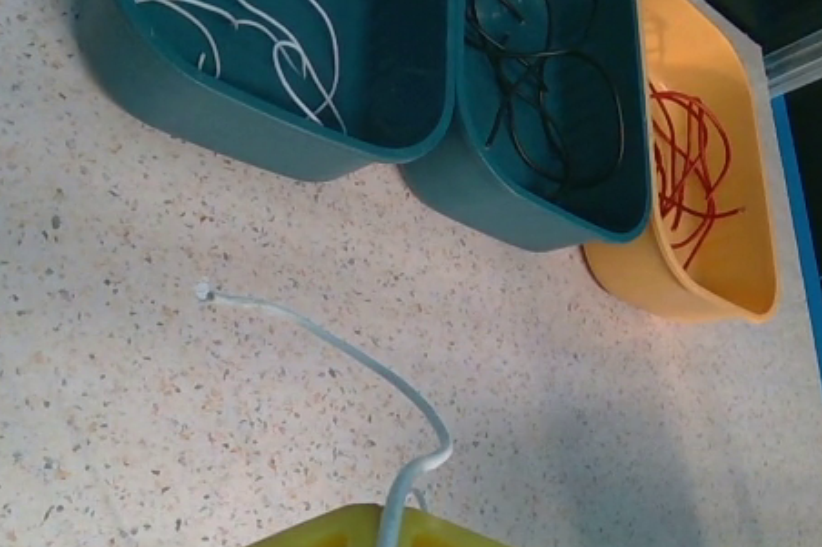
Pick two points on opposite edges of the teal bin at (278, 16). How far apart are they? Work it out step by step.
Physical span ≈ 17.2 cm
Edges: (80, 16), (459, 16)
Span in pixels = 459 − 80 = 379 px
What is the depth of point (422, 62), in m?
0.345
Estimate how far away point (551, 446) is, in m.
0.415
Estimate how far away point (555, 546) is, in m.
0.397
